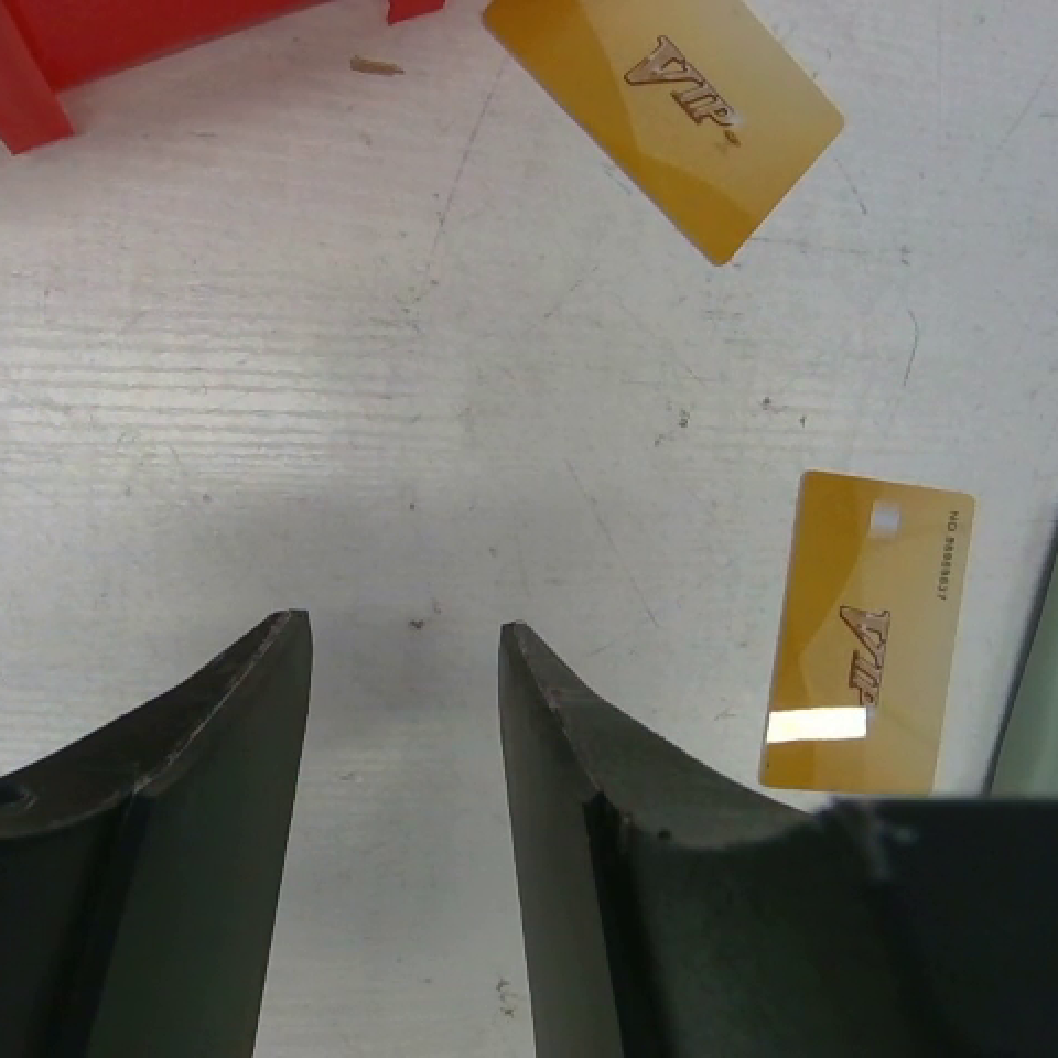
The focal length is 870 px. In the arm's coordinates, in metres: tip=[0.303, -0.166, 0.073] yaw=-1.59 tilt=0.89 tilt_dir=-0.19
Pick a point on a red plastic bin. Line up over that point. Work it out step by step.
Red plastic bin: at (25, 65)
Where the gripper would land: (361, 607)
Offset right in the image: about -0.066 m
Offset up in the image: about 0.101 m
Image right, in the arm's axes = (cos(yaw), sin(yaw)) = (cos(-1.59), sin(-1.59)) = (-0.019, -1.000)
Image up, in the arm's axes = (-sin(yaw), cos(yaw)) = (1.000, -0.019)
Move = offset right * image right + offset up * image up = -0.066 * (-0.019, -1.000) + 0.101 * (1.000, -0.019) = (0.102, 0.064) m
New position = tip + move = (0.303, -0.166) + (0.102, 0.064) = (0.405, -0.102) m
Length of the move = sqrt(0.102^2 + 0.064^2) = 0.120 m
Lined up before the move (within 0.02 m)? 0.120 >= 0.02, so no
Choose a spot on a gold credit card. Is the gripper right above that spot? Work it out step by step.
Gold credit card: at (871, 605)
Where the gripper would land: (361, 607)
Offset right in the image: about 0.137 m
Offset up in the image: about -0.001 m
Image right, in the arm's axes = (cos(yaw), sin(yaw)) = (cos(-1.59), sin(-1.59)) = (-0.019, -1.000)
Image up, in the arm's axes = (-sin(yaw), cos(yaw)) = (1.000, -0.019)
Move = offset right * image right + offset up * image up = 0.137 * (-0.019, -1.000) + (-0.001) * (1.000, -0.019) = (-0.004, -0.137) m
New position = tip + move = (0.303, -0.166) + (-0.004, -0.137) = (0.299, -0.303) m
Length of the move = sqrt((-0.004)^2 + (-0.137)^2) = 0.137 m
Lined up (within 0.02 m)? 0.137 >= 0.02, so no
